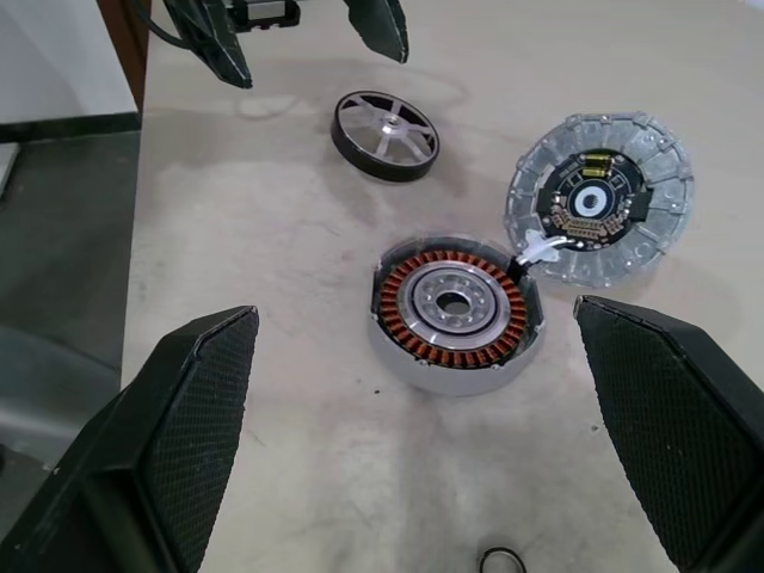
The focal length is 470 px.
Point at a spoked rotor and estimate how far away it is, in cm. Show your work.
Position in the image: (384, 134)
Opposite edges: (334, 111), (434, 161)
Span in the image = √((434 − 334)² + (161 − 111)²) = 112 px
Physical span ≈ 8.1 cm
Depth = focal length × physical span ÷ span in the image = 470 × 8.1 ÷ 112 = 34.0 cm
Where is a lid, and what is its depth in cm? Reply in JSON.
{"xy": [599, 197], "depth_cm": 24.1}
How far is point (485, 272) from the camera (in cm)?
26.2
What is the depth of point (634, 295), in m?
0.288
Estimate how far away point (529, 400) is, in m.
0.235
